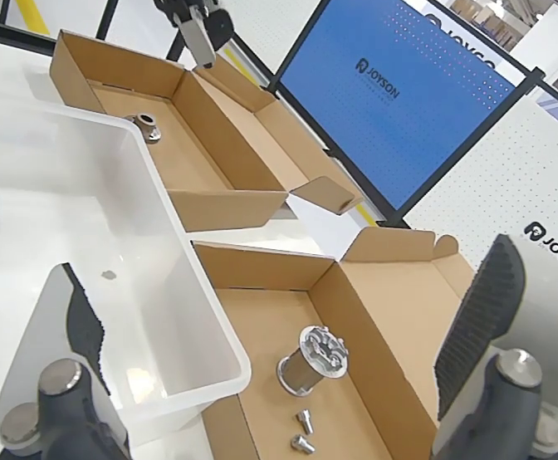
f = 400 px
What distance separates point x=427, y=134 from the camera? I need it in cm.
246.5 centimeters from the camera.
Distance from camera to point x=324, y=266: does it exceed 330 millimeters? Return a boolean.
True
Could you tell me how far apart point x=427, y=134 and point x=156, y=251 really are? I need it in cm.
I'd say 243.2 centimeters.
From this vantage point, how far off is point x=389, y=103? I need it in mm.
Close to 2701 millimeters.
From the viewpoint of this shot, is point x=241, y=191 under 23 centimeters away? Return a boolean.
False
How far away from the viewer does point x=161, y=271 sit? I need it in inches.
Approximately 13.6 inches.
